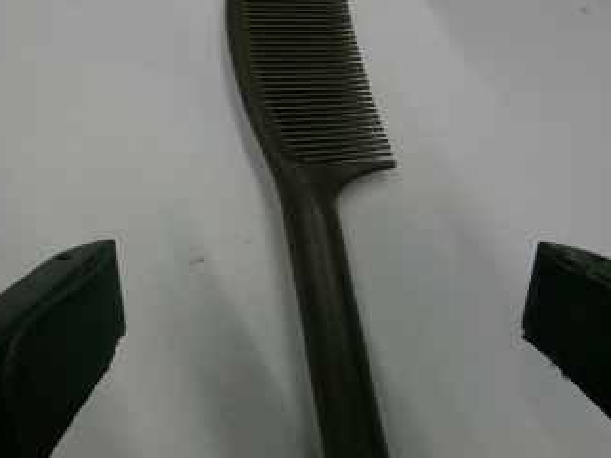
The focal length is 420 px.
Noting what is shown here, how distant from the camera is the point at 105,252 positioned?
7.8 cm

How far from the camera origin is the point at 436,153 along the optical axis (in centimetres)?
16.4

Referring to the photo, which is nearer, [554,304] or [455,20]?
[554,304]

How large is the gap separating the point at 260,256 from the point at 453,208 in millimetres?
75

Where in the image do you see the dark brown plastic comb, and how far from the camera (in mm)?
[317,182], 142 mm

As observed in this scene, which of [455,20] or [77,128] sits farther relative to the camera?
[455,20]

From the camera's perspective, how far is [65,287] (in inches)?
2.56

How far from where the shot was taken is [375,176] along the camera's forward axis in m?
0.158

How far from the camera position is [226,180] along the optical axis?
149 millimetres

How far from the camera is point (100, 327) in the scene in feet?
0.241

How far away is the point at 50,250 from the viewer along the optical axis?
13.4 centimetres

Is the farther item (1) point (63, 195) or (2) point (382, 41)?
(2) point (382, 41)

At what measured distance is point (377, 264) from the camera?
15.0 centimetres

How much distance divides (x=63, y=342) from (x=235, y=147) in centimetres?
10.2

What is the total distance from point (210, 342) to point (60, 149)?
86 mm

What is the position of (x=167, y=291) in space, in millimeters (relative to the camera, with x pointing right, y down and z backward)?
(-46, 21, -137)

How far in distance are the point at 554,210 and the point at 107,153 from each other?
0.171 meters

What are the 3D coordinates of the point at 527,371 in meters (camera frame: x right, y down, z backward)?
(0.078, 0.050, -0.149)
